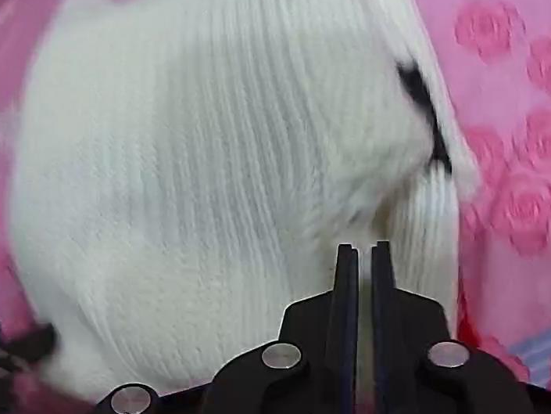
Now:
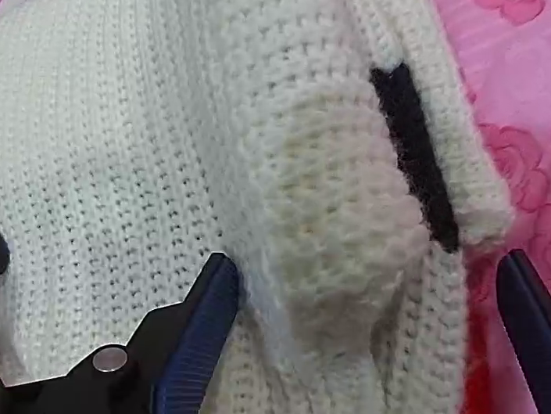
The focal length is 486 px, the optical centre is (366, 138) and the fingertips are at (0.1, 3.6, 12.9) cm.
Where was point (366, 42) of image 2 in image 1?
[393, 53]
